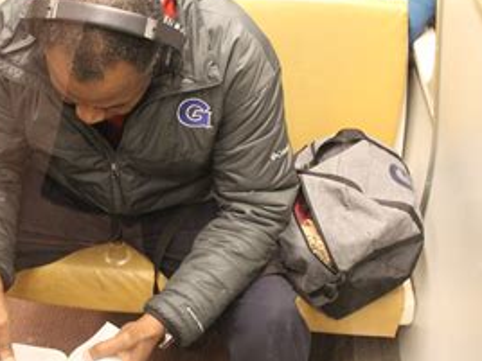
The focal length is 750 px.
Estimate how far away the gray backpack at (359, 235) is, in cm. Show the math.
Opposite edges: (344, 129), (344, 317)
Real size ≈ 32.2 cm
Apparent size = 317 − 129 = 188 px
Depth = focal length × real size ÷ apparent size = 750 × 32.2 ÷ 188 = 128.5 cm
